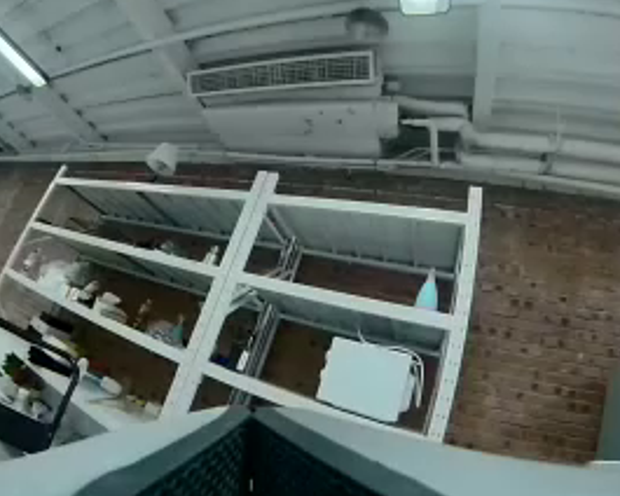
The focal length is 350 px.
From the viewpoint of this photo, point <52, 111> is 3.1 meters away.
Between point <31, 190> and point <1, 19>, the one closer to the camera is point <1, 19>.
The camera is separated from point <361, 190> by 2.4 meters.
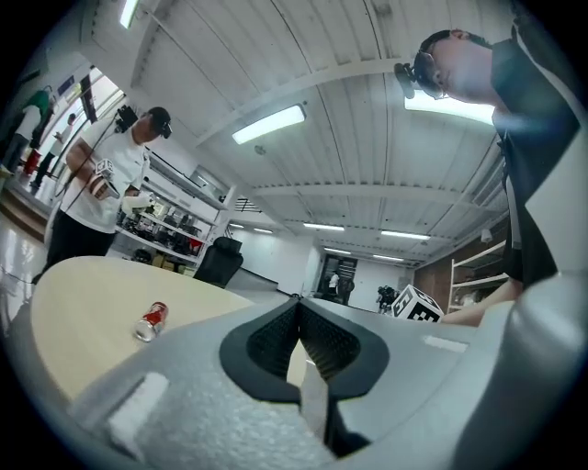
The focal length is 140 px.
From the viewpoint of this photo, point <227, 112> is 1.6 meters away.
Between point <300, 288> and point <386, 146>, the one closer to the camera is point <386, 146>.
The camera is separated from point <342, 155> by 2.0 meters.
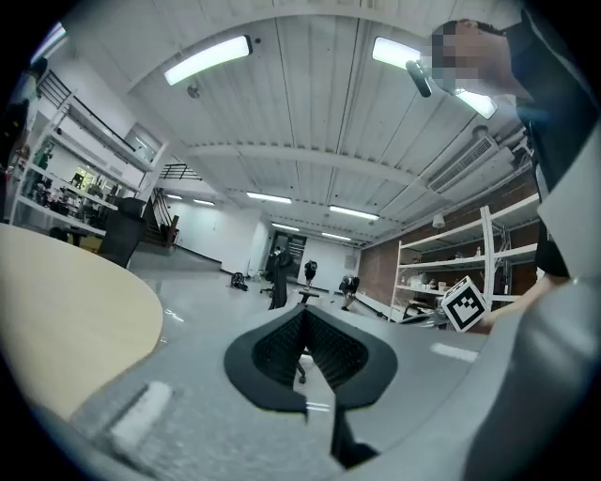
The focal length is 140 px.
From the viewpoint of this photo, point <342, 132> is 1.7 meters away.
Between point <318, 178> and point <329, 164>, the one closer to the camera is point <329, 164>.
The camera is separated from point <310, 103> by 1.4 meters.
